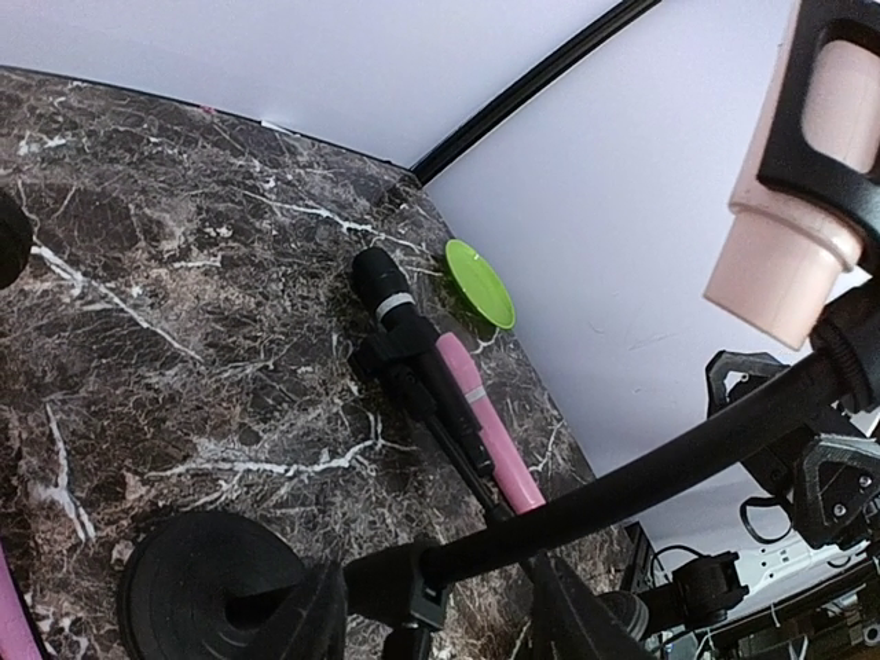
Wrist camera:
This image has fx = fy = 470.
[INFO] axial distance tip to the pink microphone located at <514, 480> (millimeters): 277
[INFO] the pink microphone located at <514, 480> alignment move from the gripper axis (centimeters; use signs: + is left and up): -7.9, -22.0
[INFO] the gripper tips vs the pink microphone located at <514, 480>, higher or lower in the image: lower
